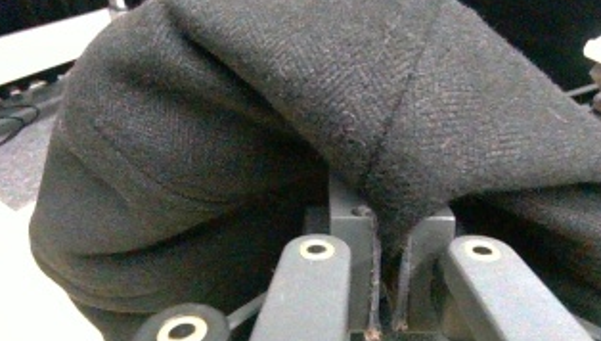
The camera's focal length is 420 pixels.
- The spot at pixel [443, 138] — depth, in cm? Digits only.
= 7.3
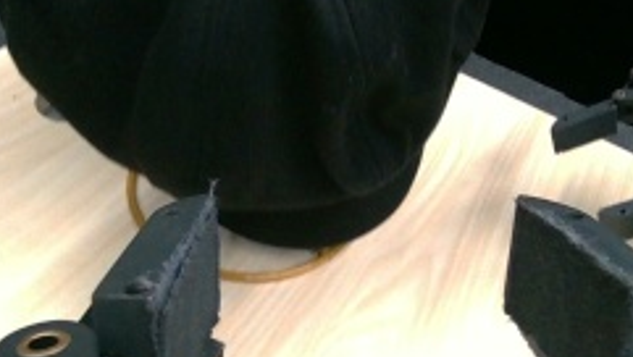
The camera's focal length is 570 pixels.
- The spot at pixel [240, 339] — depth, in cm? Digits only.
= 31.6
